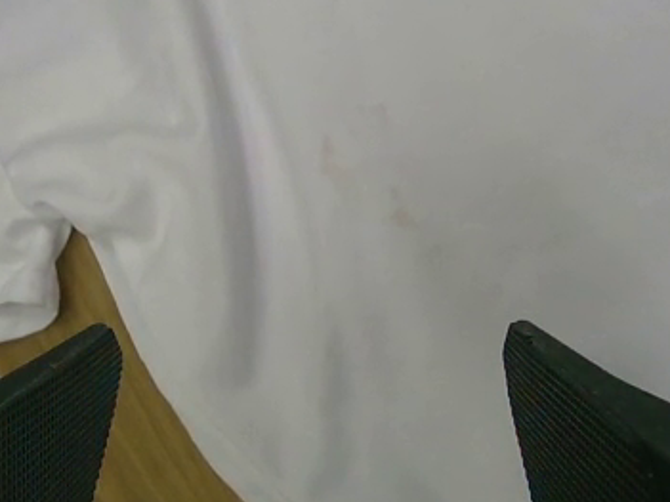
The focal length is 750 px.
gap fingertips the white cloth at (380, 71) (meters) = 0.17
